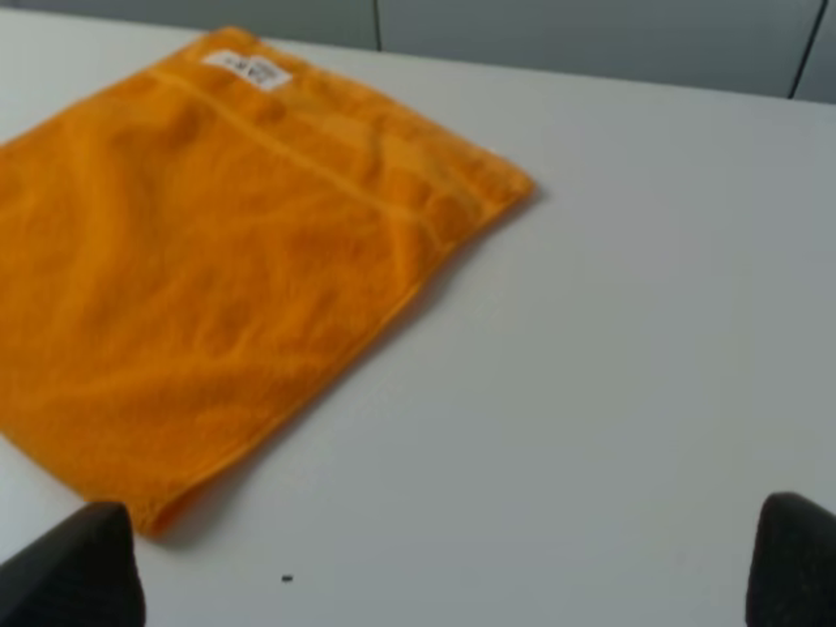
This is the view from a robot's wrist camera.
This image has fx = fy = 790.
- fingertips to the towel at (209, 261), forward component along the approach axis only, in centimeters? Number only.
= 37.4
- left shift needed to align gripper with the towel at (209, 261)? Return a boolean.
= true
